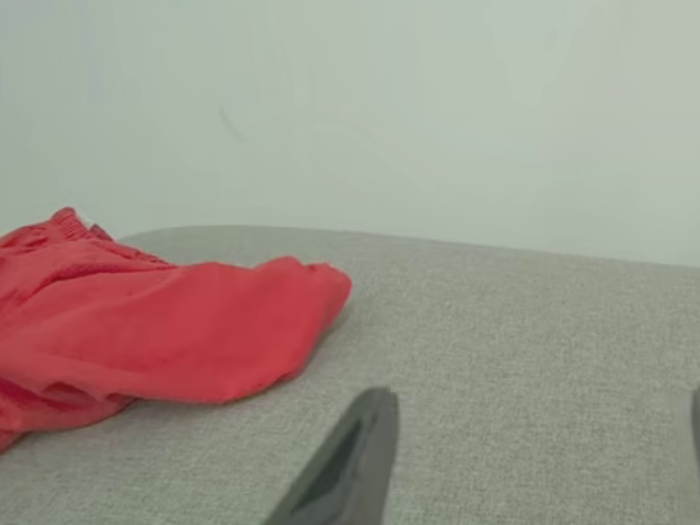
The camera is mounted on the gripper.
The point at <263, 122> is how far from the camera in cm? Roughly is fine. 67 cm
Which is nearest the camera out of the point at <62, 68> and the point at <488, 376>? the point at <488, 376>
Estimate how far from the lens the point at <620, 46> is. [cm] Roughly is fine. 57 cm
